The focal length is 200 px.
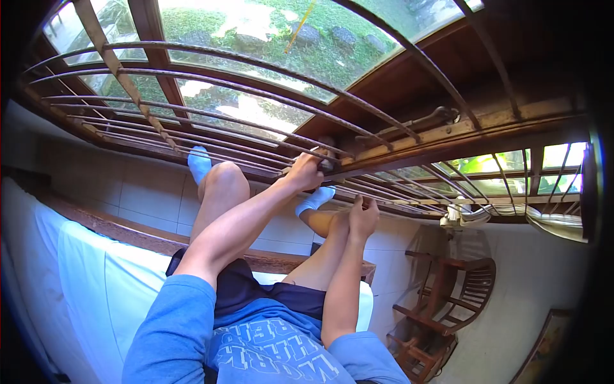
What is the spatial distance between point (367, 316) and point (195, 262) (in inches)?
25.37

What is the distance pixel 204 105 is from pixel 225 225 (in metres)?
1.780

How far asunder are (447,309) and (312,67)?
2965mm

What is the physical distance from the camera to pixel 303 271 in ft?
1.608

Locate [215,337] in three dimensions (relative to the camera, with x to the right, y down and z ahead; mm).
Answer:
(-138, 247, 250)

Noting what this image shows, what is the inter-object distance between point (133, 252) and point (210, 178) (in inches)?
13.86

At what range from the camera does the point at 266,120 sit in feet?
5.819

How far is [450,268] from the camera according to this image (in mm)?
1201

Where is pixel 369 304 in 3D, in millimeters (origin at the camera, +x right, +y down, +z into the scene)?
(266, 403, 597)

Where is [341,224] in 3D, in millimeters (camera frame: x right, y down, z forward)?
(120, 81, 512)

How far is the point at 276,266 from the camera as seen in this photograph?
1.907 feet

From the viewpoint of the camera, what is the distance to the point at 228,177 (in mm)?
379

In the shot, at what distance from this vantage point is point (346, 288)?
1.295ft

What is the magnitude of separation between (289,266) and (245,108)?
1.654m

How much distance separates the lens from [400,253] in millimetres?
1546

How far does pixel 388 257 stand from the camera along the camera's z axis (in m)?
1.492

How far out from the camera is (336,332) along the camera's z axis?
343 millimetres
